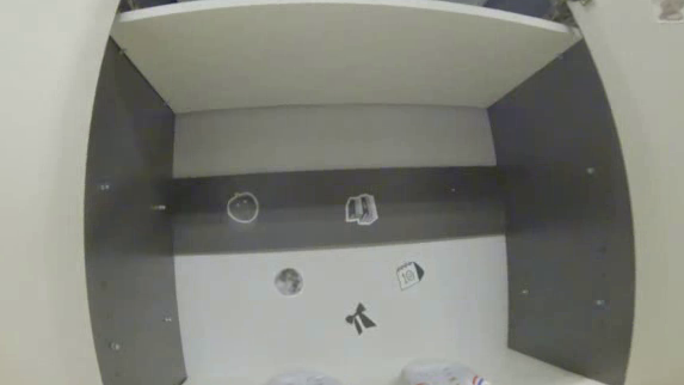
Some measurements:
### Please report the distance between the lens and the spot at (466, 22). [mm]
Depth: 357 mm.

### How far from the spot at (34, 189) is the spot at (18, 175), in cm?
Approximately 1.9 cm.

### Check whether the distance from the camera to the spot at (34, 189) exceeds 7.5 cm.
yep

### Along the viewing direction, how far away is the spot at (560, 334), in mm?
Maybe 418 mm.

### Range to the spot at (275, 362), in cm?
Approximately 51.2 cm.

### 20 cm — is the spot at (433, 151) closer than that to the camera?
nope

